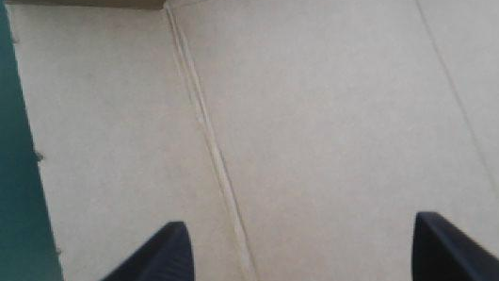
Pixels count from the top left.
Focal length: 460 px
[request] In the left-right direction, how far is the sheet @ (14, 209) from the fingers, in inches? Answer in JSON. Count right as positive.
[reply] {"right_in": -7.2}
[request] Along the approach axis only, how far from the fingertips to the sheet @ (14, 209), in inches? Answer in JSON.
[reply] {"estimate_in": 6.5}
